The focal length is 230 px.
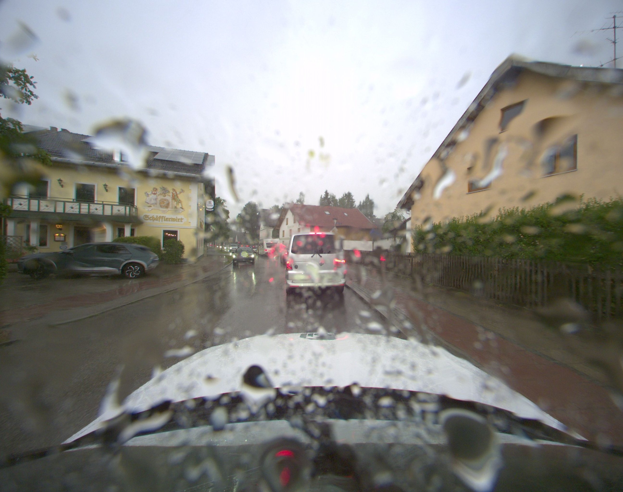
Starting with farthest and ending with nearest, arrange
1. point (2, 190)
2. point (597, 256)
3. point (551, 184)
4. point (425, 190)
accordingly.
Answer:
point (425, 190) > point (551, 184) > point (2, 190) > point (597, 256)

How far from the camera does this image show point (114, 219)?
15.4 meters

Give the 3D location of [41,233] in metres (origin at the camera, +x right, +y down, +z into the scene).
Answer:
(-17.05, -0.71, 14.51)

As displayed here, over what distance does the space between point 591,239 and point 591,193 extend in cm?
581

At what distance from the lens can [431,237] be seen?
8230 mm

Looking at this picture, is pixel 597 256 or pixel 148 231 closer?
pixel 597 256

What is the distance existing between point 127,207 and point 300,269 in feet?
51.1

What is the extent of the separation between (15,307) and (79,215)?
12.4m

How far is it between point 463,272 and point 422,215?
25.5 ft

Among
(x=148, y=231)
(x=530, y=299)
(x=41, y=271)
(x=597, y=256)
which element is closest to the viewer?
(x=597, y=256)

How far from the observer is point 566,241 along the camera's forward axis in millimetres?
4341

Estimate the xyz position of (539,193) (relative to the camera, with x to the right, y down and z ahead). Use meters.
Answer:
(8.23, -1.86, 8.60)

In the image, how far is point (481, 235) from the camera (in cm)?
617

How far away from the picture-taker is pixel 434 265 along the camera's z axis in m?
7.95

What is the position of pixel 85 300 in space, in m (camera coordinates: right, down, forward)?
(-6.76, 1.62, 6.85)

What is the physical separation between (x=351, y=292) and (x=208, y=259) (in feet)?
71.9

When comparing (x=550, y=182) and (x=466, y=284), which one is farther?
(x=550, y=182)

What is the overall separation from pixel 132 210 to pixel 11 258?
9.67m

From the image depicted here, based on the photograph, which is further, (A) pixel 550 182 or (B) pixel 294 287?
(A) pixel 550 182

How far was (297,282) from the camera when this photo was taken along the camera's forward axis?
264 inches

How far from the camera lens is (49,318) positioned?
17.1 ft

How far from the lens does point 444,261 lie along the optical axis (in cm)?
746

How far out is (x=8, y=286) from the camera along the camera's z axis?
24.2ft
